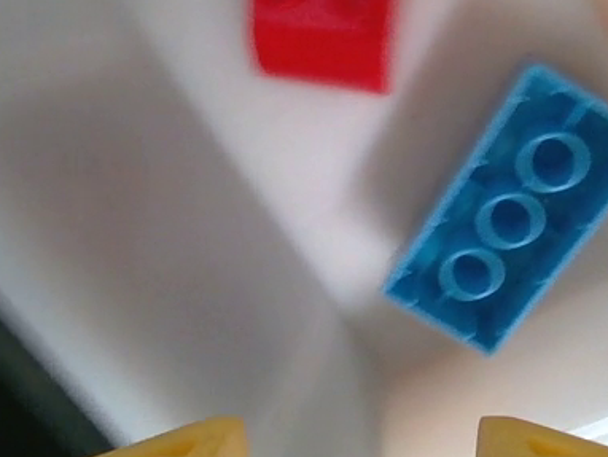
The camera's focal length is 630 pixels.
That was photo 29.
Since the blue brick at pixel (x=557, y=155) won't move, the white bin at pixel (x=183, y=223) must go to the right in the image to meet it.
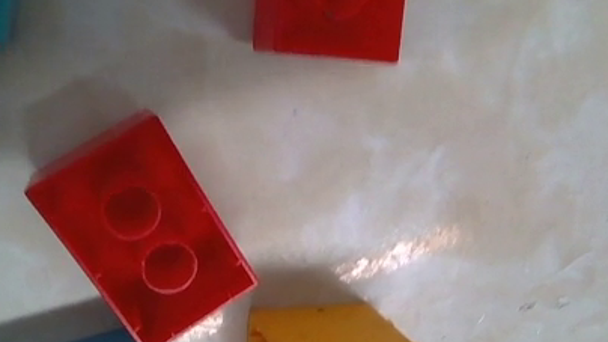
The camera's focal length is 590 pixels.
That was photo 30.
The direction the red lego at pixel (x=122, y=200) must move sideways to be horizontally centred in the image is right.
